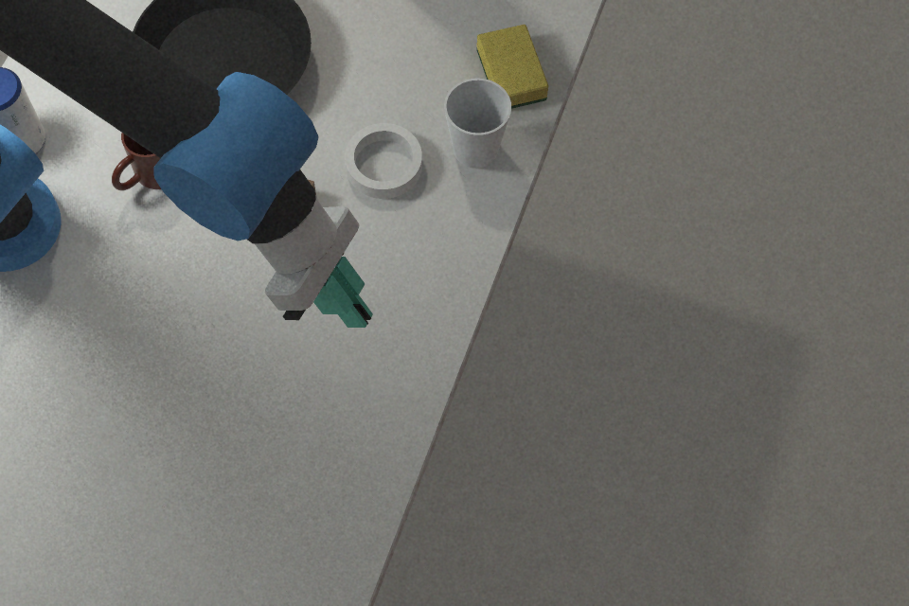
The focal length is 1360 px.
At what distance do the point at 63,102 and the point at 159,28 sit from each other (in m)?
0.163

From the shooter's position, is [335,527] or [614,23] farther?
[614,23]

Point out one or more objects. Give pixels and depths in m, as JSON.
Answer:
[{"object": "cup", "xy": [476, 115], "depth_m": 1.764}]

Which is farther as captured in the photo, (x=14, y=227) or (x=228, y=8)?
(x=228, y=8)

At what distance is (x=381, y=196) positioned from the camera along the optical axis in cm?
174.2

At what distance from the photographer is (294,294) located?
1.215m

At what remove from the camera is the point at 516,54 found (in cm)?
180.5

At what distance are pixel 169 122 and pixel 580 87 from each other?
177.5 cm

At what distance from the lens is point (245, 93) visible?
1.155 meters

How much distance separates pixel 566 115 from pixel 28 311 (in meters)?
1.403

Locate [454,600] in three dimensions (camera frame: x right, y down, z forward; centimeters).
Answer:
(-0.1, 51.8, 235.9)

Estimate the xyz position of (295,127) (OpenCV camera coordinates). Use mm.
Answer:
(-136, -151, 1164)

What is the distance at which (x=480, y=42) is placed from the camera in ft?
5.949

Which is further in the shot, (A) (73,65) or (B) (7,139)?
(B) (7,139)

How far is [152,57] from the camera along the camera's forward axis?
45.24 inches

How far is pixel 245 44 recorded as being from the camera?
1843 mm

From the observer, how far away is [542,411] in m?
2.510

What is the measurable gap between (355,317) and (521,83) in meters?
0.605
